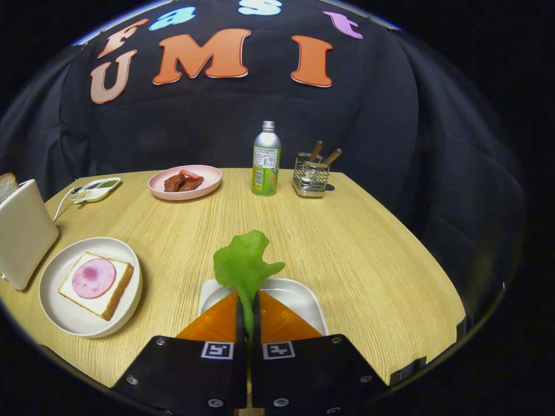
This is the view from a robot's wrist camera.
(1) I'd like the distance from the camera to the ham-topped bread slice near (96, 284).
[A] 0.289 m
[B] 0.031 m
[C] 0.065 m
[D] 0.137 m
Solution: D
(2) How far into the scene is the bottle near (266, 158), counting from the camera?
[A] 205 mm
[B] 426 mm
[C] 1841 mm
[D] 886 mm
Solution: B
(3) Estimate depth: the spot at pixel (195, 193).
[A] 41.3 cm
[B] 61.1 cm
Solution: A
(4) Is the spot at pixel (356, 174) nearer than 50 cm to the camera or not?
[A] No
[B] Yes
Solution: A
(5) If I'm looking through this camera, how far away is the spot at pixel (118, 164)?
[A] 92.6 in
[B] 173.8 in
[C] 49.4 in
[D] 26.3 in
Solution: D
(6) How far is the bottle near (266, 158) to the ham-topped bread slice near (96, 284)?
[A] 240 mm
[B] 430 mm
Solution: B
